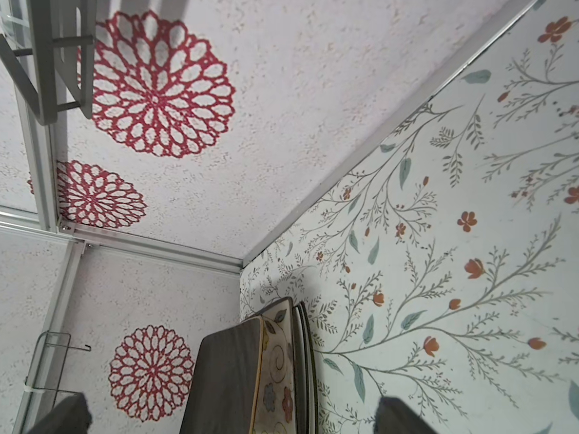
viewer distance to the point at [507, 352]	27 centimetres.
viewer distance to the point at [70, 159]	48 centimetres.
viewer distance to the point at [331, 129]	48 centimetres.
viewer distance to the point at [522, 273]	27 centimetres.
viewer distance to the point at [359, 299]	40 centimetres.
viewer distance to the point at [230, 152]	50 centimetres.
